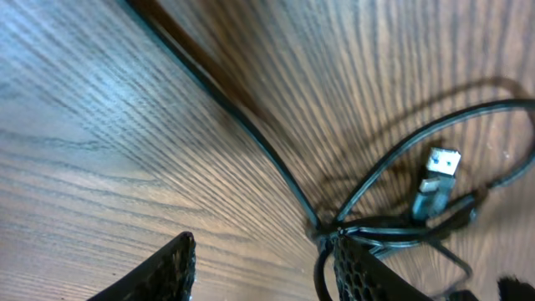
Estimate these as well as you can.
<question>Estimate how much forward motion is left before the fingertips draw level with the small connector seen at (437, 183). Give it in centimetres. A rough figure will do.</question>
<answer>6 cm</answer>
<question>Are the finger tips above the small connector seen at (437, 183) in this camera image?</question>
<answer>no</answer>
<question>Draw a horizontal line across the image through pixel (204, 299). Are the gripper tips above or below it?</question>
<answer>above</answer>
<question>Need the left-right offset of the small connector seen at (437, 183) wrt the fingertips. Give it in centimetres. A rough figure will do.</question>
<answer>right 9 cm</answer>
